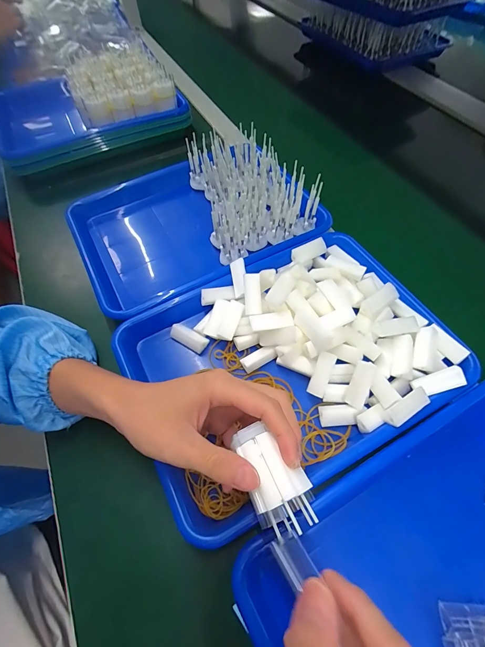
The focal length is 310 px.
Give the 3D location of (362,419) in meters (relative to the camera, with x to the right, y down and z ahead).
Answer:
(0.115, 0.092, 0.298)

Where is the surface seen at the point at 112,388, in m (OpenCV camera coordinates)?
(-0.108, 0.055, 0.257)

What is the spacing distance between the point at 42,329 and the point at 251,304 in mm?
214

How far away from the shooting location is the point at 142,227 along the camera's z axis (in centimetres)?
49.3

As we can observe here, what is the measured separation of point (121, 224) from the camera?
1.657ft

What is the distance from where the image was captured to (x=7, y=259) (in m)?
1.477

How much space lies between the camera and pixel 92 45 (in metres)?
0.751

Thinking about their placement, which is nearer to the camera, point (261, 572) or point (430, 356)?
point (261, 572)

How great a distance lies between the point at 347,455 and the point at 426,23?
99.4 cm

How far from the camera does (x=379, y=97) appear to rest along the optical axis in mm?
864

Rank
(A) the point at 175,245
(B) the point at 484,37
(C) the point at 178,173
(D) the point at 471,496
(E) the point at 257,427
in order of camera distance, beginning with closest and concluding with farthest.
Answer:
(E) the point at 257,427, (D) the point at 471,496, (A) the point at 175,245, (C) the point at 178,173, (B) the point at 484,37

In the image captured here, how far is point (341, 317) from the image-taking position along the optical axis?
32.3 centimetres

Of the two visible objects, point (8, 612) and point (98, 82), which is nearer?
point (8, 612)

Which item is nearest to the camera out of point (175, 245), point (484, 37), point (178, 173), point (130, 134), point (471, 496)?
point (471, 496)

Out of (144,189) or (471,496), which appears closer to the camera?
(471,496)

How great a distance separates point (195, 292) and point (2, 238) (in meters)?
1.444

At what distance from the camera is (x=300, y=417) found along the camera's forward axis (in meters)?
0.317

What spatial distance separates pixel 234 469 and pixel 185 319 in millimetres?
220

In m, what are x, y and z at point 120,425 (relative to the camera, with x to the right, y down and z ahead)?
(-0.093, 0.078, 0.234)

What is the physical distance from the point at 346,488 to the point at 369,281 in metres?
0.228

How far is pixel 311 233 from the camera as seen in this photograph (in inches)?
17.05

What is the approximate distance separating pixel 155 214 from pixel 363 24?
0.713 m

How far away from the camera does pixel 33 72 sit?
0.728 m
